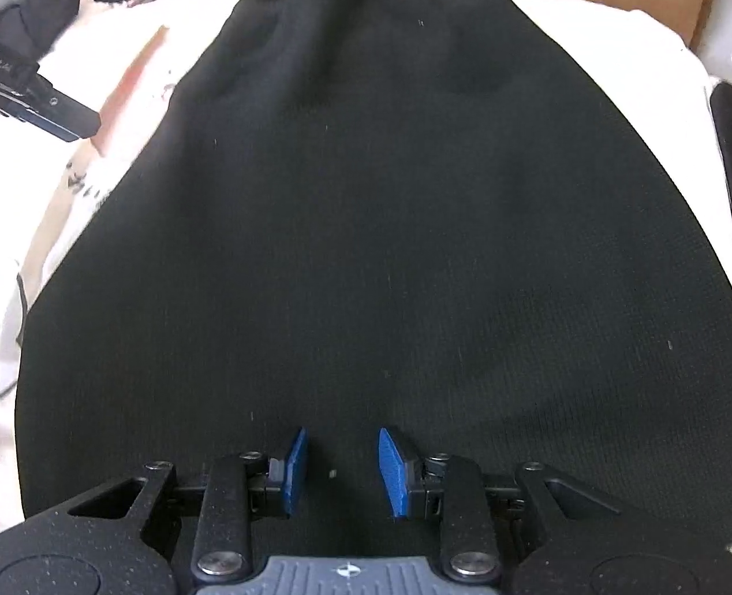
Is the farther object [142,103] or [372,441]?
[142,103]

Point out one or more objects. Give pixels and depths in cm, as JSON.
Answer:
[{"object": "black garment", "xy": [384, 223], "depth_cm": 20.4}]

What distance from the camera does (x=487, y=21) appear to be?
10.44 inches

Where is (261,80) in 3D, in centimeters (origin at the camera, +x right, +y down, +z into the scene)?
(-6.8, -14.7, 25.8)

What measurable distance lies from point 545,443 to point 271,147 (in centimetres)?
20.5

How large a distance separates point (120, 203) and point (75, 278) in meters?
0.054

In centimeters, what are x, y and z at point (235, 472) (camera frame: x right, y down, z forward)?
(-2.7, 3.6, 8.1)

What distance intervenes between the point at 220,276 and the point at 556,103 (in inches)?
8.69

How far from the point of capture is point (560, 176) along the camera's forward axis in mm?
208

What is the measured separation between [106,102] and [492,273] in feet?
1.124

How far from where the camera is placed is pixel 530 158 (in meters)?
0.217

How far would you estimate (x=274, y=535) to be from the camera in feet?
0.421

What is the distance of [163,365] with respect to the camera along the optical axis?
17.8cm

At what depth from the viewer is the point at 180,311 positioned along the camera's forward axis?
0.189 meters

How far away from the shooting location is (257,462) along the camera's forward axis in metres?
0.089

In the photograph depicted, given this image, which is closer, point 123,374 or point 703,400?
point 703,400

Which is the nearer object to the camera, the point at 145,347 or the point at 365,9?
the point at 145,347

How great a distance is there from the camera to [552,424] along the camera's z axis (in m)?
0.153
